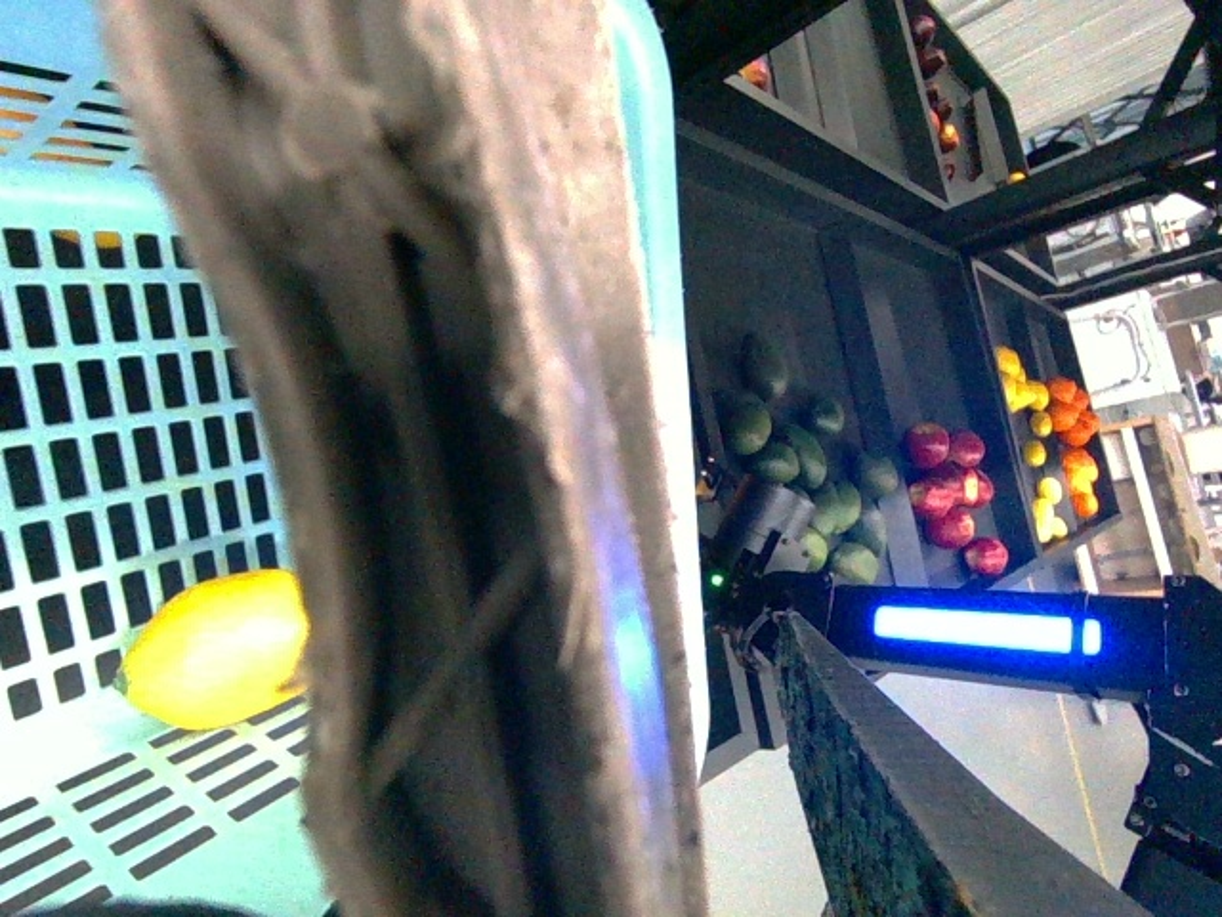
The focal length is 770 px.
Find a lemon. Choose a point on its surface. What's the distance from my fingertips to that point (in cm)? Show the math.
Where the fingertips would meet: pixel (676, 628), depth: about 10.2 cm
Lemon: pixel (212, 652), depth: about 29.3 cm
Forward = object depth - fingertip depth = 29.3 - 10.2 = 19.1 cm
Right of the fingertips: about -16.2 cm
Down from the fingertips: about 5.0 cm
Straight-line distance = sqrt(forward^2 + right^2 + down^2) = sqrt(19.1^2 + (-16.2)^2 + 5.0^2) = 25.5 cm
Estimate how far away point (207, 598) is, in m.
0.301
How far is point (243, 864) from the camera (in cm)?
24.2
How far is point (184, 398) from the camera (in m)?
0.315
